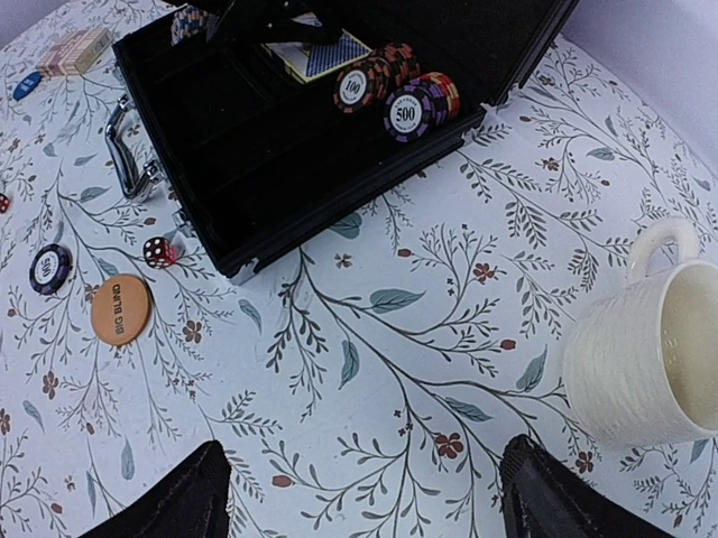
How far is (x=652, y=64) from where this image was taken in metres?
0.285

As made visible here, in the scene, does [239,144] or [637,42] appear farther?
[637,42]

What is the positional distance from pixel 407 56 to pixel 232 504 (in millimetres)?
311

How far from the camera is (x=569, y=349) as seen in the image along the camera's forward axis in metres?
0.201

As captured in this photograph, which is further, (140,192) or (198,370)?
(140,192)

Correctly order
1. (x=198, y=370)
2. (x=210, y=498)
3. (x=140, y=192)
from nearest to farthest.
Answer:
(x=210, y=498)
(x=198, y=370)
(x=140, y=192)

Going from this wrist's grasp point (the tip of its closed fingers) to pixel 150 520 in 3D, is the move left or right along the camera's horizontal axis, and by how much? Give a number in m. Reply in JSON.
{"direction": "left", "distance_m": 0.042}

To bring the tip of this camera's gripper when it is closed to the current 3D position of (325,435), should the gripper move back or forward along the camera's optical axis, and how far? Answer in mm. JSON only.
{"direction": "forward", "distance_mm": 101}

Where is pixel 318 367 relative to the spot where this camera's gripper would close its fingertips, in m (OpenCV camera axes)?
(-0.025, 0.004, 0.115)

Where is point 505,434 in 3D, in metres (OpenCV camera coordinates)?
(0.082, 0.096, 0.194)

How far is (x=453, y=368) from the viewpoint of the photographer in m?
0.209

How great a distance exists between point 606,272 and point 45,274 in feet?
1.344

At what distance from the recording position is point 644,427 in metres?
0.139

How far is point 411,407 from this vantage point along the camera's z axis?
0.201 meters

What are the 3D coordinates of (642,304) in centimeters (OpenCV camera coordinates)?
(13.4, 1.8, 14.8)

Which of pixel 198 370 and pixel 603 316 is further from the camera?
pixel 198 370

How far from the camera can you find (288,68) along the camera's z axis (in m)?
0.268

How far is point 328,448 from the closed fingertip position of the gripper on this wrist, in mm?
111

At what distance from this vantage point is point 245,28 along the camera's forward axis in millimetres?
212

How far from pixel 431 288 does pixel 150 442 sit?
19.5cm

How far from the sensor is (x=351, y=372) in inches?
8.19

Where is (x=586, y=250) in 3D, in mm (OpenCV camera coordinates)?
(159, -11, 238)

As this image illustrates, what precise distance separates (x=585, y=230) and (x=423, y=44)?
7.26 inches

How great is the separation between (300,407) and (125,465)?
0.396ft

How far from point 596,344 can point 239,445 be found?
7.96 inches

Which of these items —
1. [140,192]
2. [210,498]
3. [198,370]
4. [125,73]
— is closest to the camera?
[210,498]

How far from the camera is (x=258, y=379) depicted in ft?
0.674
